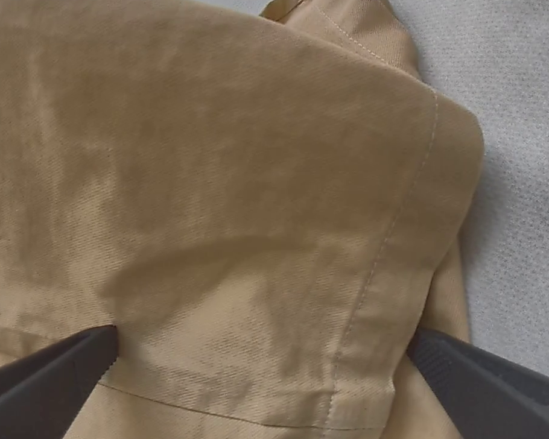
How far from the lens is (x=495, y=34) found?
7.7 cm

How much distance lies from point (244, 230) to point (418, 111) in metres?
0.051

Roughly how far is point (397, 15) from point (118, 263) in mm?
133

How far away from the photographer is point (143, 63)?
2.40 inches

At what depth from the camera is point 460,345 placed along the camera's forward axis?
0.242 feet

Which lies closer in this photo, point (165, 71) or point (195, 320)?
point (165, 71)

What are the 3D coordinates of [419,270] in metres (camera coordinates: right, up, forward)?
(0.040, -0.015, 0.083)

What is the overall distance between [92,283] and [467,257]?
111 millimetres

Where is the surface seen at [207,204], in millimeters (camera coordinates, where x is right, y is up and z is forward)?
(-16, 4, 74)

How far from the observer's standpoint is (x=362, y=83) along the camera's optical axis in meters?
0.066

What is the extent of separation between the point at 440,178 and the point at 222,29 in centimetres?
6.4

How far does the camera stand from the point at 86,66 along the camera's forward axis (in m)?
0.060

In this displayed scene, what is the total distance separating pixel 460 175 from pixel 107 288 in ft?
0.331

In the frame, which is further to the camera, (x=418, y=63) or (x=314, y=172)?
(x=418, y=63)

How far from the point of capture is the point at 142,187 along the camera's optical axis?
72 millimetres

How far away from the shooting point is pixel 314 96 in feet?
0.216

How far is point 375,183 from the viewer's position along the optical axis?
7.4 centimetres

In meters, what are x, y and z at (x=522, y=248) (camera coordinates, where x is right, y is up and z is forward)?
(0.069, -0.010, 0.074)

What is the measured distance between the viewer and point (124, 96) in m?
0.064

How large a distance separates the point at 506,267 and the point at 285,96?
0.077 metres
